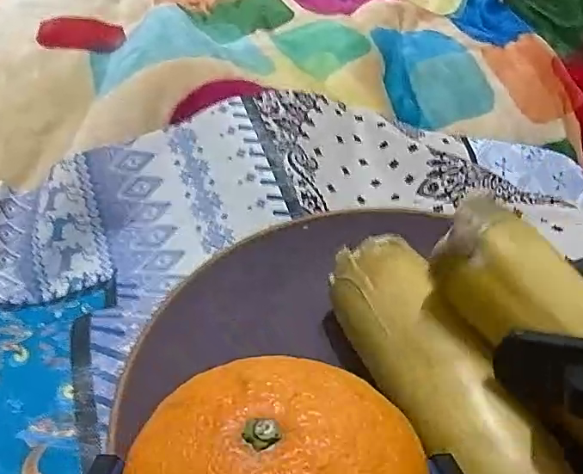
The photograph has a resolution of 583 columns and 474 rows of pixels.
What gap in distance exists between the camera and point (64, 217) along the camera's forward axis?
29.6 cm

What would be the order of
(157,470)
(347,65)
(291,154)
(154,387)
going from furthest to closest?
(347,65)
(291,154)
(154,387)
(157,470)

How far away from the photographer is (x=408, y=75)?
1.537 feet

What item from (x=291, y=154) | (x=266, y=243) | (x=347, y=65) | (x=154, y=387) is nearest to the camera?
(x=154, y=387)

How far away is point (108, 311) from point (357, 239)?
3.96 inches

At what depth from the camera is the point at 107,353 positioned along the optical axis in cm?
17.4

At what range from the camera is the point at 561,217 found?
0.808 feet

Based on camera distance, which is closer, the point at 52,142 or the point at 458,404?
the point at 458,404

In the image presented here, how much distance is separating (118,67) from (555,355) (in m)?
0.348

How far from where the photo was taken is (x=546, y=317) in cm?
12.4

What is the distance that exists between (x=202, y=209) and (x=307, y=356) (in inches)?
6.23

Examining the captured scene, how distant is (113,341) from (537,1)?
638 millimetres

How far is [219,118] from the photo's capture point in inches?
12.68

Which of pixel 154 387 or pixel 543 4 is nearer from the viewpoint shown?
pixel 154 387

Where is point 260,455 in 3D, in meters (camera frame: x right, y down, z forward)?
(-0.005, 0.037, 0.085)

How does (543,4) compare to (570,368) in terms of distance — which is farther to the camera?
(543,4)

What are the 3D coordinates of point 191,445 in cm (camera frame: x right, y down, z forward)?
(-1.8, 3.7, 8.8)

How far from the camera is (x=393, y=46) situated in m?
0.472

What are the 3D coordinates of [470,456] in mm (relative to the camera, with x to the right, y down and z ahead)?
(46, 53, 119)

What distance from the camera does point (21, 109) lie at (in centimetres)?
35.2

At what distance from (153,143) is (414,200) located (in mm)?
165

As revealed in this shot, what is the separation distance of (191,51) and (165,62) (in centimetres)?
2.9

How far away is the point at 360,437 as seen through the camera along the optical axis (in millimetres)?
90
